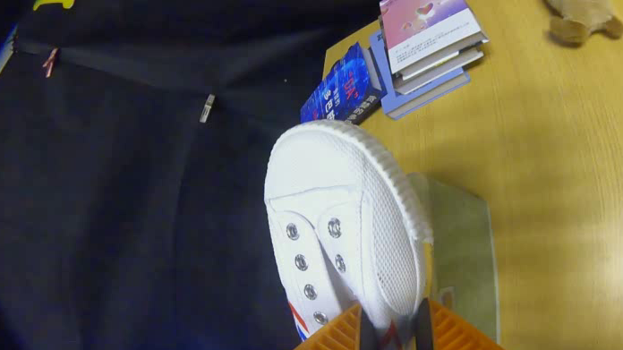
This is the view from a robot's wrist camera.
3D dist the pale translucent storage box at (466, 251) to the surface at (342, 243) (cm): 20.4
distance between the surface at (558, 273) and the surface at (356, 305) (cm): 29.4
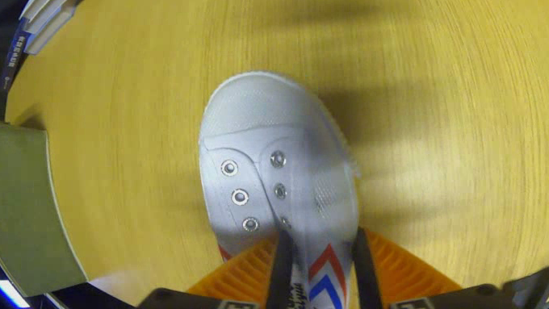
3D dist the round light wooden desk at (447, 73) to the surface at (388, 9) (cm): 7.1
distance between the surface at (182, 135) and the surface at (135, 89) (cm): 8.2
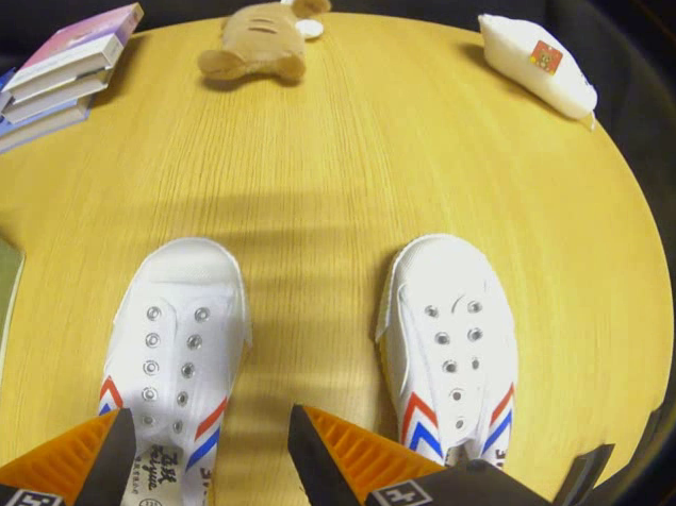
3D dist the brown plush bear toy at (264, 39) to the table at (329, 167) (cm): 19.2
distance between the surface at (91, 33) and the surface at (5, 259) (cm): 37.5
